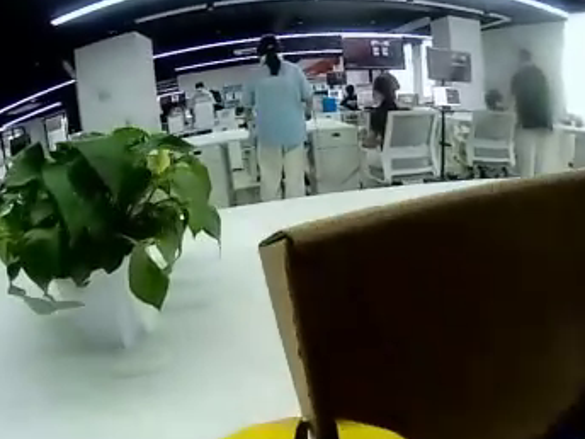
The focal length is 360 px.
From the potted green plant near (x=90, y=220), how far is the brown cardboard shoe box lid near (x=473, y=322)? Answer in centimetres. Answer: roughly 34.8 centimetres
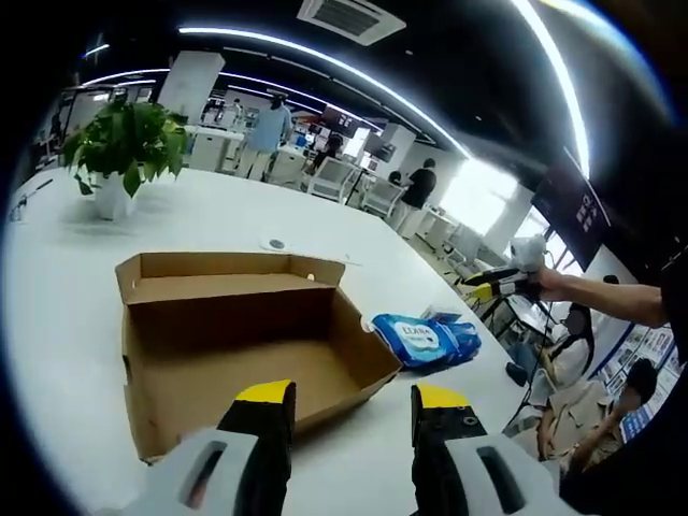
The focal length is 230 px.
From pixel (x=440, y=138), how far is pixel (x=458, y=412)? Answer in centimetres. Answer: roughly 574.8 centimetres
